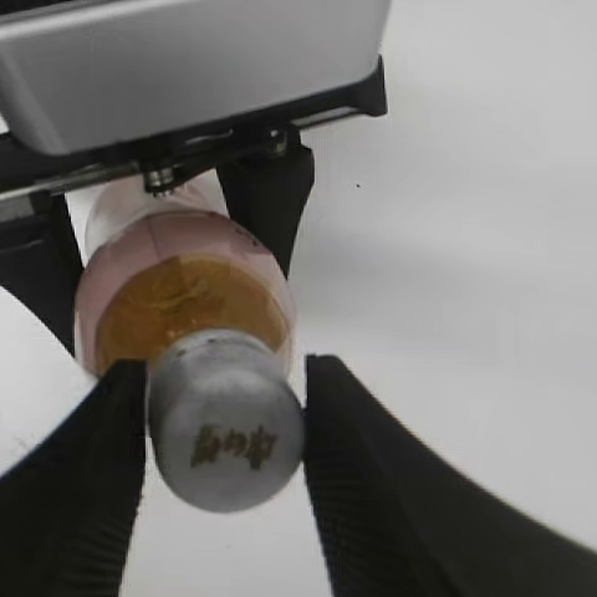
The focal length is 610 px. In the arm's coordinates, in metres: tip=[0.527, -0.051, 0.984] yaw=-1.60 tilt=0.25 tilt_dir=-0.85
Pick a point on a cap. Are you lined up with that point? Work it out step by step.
Cap: pixel (226, 423)
Spot straight below the gripper: (227, 403)
Error right in the image ≈ -0.002 m
Error up in the image ≈ 0.002 m
Image right, in the arm's axes = (cos(yaw), sin(yaw)) = (cos(-1.60), sin(-1.60)) = (-0.029, -1.000)
Image up, in the arm's axes = (-sin(yaw), cos(yaw)) = (1.000, -0.029)
Move = error right × image right + error up × image up = -0.002 × (-0.029, -1.000) + 0.002 × (1.000, -0.029) = (0.002, 0.002) m
Target = tip + move = (0.527, -0.051) + (0.002, 0.002) = (0.529, -0.049) m
Distance to move = √(0.002² + 0.002²) = 0.003 m
Lined up (within 0.02 m)? 0.003 < 0.02, so yes
